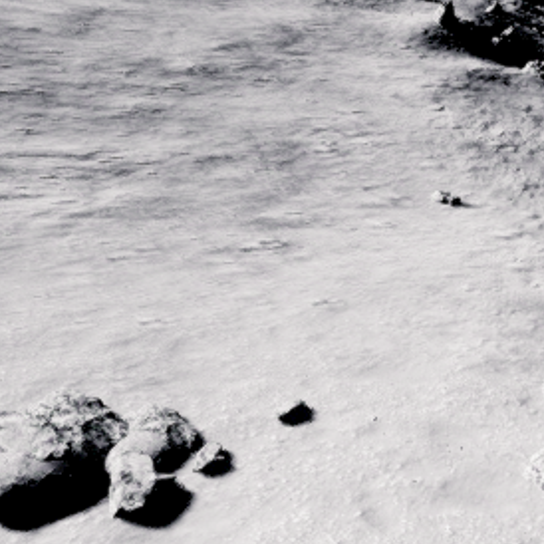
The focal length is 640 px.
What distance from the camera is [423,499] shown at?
8874 mm

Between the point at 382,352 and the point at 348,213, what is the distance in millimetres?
14254

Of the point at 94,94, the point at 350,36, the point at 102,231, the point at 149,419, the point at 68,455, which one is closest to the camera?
the point at 68,455

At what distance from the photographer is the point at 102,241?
21746mm

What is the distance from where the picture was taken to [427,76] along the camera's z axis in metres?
60.2

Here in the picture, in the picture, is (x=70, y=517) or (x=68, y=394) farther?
(x=68, y=394)

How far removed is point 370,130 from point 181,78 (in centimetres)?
1442

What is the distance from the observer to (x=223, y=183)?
3093 cm

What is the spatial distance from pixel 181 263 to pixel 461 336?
8.95 m

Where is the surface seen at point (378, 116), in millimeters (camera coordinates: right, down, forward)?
(7950, -11467, 45730)

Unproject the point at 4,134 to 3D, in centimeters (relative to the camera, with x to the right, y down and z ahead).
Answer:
(-1189, -640, 3184)

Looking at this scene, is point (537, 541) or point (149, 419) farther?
point (149, 419)

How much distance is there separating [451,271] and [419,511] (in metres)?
13.3

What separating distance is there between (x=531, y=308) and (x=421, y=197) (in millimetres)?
14853

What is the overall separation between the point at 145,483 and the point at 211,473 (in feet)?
3.47

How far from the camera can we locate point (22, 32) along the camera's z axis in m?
50.4

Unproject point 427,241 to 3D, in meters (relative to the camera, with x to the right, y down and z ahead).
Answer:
(6.28, -1.24, 24.59)

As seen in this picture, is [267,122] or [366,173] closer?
[366,173]

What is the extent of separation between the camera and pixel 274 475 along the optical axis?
9.65m

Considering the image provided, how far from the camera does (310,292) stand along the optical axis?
59.0 ft

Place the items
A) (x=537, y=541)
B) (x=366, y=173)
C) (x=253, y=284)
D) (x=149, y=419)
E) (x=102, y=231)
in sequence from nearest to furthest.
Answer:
(x=537, y=541)
(x=149, y=419)
(x=253, y=284)
(x=102, y=231)
(x=366, y=173)

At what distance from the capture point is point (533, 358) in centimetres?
1383

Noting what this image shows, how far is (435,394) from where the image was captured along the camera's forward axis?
1205cm
